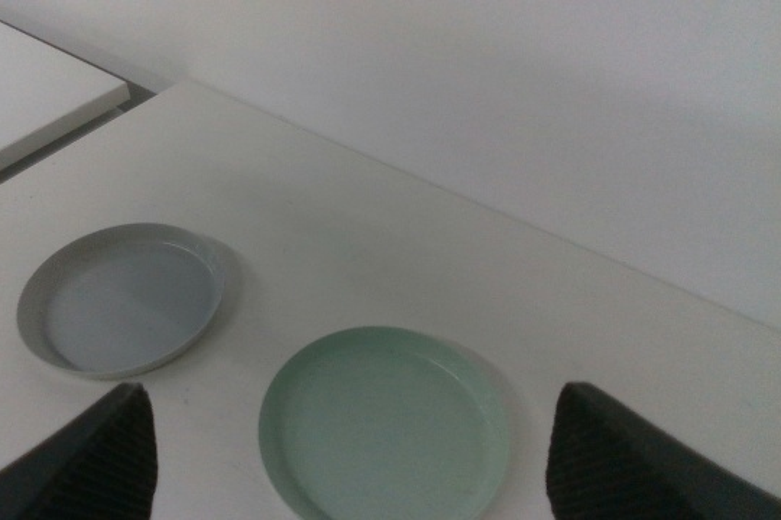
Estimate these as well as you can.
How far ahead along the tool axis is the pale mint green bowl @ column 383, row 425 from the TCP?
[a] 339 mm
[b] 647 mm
[a]
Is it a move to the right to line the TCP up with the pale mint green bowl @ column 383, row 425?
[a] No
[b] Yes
[b]
